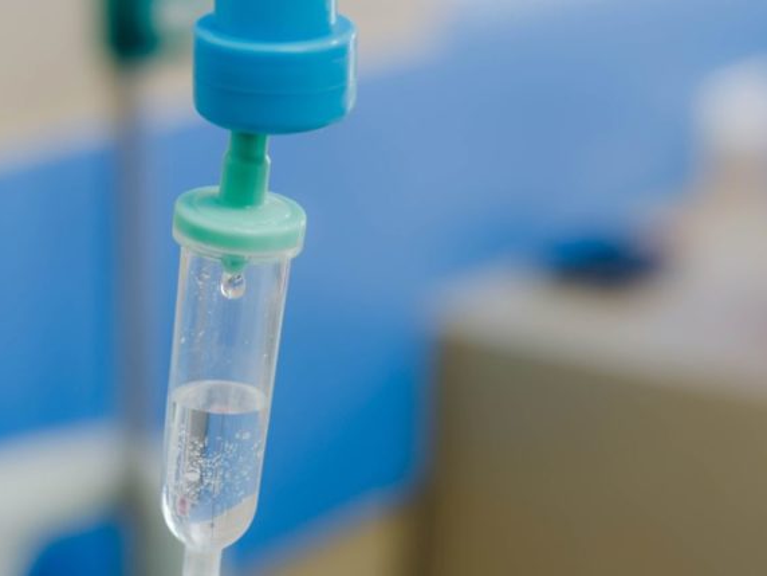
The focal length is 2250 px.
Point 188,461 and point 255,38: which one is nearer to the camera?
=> point 255,38
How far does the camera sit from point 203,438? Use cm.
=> 42.0 centimetres
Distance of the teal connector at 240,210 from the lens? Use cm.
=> 37.9 centimetres
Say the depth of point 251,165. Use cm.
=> 37.6 centimetres
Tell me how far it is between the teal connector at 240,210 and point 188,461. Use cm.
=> 6.6 centimetres
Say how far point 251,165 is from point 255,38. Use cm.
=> 2.4 centimetres
